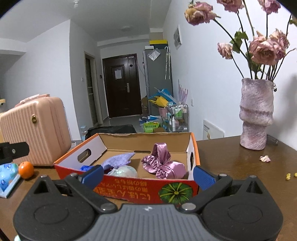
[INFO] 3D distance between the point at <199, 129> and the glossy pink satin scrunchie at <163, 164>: 138.3 cm
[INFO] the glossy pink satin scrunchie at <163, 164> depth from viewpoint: 30.4 cm
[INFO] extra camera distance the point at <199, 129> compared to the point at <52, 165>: 115.8 cm
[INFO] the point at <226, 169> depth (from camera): 32.0 cm
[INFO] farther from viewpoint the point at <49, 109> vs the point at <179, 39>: the point at <179, 39>
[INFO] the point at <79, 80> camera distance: 259.3 cm
